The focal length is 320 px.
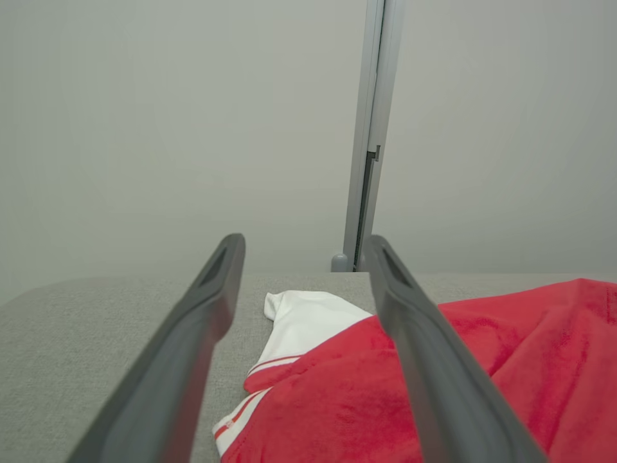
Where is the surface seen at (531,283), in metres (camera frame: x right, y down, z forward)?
(0.320, 0.075, 0.445)

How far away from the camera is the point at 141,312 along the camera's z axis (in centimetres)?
36.7

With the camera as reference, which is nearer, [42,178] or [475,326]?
[475,326]

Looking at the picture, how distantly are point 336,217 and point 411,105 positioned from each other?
0.288 meters

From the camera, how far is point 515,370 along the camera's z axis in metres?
0.248

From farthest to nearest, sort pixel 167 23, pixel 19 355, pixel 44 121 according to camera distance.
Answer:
1. pixel 44 121
2. pixel 167 23
3. pixel 19 355

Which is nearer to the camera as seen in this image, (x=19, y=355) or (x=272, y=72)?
(x=19, y=355)

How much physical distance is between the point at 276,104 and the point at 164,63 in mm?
227

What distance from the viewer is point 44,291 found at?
42.7cm

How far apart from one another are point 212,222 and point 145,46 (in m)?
0.376

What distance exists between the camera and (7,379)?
273mm

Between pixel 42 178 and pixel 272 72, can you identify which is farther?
pixel 42 178

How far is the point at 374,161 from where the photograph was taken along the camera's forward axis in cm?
69.6

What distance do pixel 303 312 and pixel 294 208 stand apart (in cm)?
42.1

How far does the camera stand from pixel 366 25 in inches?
22.94

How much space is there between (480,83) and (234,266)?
72.6 centimetres

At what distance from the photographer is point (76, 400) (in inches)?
10.03

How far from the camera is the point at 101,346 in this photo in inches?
12.27

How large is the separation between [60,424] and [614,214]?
1.097 metres

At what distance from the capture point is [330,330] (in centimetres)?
31.4

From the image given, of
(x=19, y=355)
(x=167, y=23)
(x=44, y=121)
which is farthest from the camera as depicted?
(x=44, y=121)

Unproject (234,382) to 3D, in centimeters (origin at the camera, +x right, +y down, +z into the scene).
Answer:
(-6.3, 13.0, 27.4)

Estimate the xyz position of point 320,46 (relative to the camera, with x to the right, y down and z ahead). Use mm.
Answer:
(22, -357, 595)
